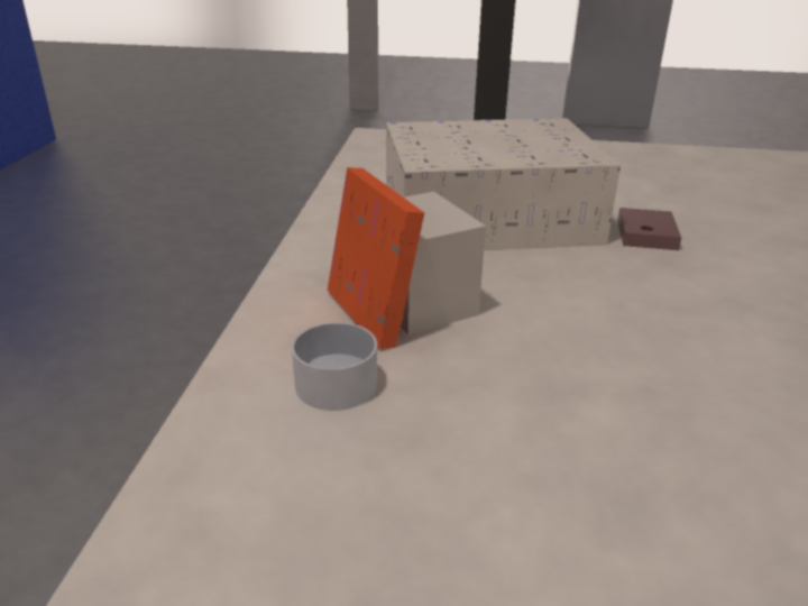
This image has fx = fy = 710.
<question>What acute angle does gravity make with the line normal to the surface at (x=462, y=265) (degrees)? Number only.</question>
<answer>90</answer>
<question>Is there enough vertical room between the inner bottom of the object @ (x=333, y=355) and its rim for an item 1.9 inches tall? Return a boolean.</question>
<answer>False</answer>
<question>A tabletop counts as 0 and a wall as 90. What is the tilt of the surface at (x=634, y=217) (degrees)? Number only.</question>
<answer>0</answer>
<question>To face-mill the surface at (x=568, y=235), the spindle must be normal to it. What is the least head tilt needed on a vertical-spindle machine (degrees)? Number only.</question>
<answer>90</answer>
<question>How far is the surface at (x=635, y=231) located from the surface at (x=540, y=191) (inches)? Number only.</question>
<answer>5.0</answer>
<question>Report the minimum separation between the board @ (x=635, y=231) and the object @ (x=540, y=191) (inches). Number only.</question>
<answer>0.7</answer>
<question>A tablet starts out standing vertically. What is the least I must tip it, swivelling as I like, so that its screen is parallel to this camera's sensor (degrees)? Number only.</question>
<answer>30</answer>
